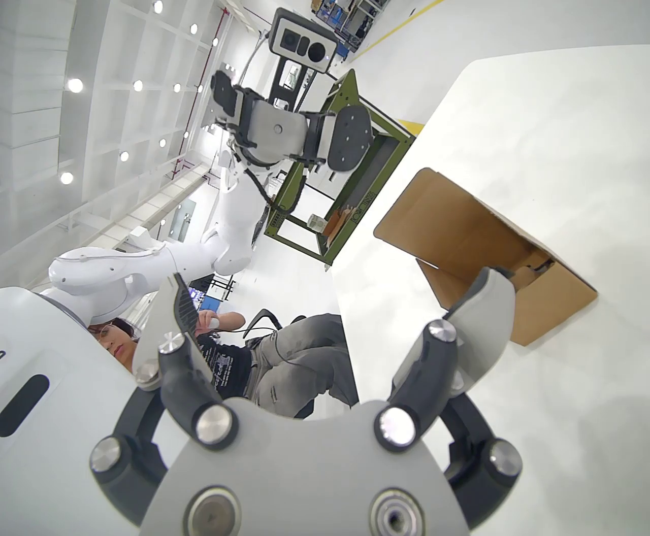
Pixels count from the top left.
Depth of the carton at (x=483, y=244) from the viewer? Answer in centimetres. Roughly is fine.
Approximately 26 centimetres.

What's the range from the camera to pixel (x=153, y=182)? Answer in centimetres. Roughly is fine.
Estimated at 538 centimetres.

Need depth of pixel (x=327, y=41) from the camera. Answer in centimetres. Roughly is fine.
It's about 24 centimetres away.

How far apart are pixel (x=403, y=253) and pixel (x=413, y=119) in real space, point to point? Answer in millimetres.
I get 1578 millimetres.

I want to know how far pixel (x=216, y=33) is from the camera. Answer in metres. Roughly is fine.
The depth is 5.05 metres.

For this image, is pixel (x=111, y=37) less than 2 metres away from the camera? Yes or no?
No.

